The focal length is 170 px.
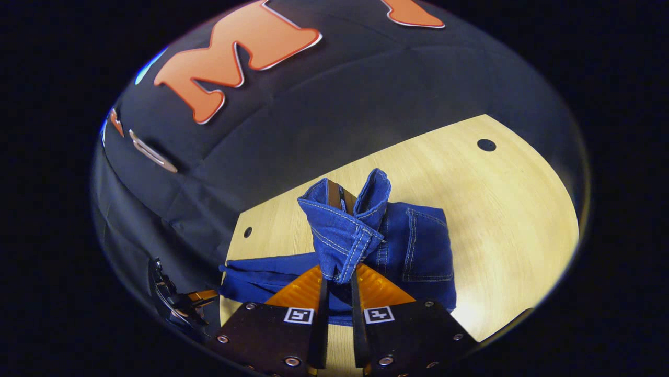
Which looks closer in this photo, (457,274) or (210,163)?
(457,274)

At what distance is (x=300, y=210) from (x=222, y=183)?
1.054 feet

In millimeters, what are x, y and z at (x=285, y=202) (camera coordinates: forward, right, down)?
(563, -176, 38)

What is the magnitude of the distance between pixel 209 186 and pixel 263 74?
506mm

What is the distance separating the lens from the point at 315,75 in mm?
249

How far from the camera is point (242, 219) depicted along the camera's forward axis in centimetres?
68.6

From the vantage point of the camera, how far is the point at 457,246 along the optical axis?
0.213 meters

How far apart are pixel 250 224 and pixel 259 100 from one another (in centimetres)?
53.8

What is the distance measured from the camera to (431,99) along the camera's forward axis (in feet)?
0.993

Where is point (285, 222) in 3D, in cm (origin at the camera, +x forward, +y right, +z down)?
(50.1, -15.9, 10.5)

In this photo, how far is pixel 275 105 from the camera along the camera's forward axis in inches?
11.75

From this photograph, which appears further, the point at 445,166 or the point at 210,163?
the point at 210,163

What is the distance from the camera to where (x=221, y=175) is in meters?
0.469

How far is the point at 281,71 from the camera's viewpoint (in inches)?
8.99

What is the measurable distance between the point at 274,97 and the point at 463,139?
1.537ft

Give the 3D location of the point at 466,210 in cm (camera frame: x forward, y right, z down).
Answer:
(23.5, 24.1, 3.7)

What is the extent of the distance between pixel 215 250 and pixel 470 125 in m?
1.411

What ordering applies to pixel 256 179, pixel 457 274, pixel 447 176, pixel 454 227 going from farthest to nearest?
pixel 256 179
pixel 447 176
pixel 454 227
pixel 457 274

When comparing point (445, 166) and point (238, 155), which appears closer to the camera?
point (445, 166)

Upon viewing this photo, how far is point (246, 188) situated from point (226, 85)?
1.366 feet

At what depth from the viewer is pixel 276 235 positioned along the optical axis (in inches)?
19.22

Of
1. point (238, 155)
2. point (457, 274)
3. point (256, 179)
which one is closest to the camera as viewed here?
point (457, 274)

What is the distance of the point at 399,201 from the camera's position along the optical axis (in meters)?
0.345
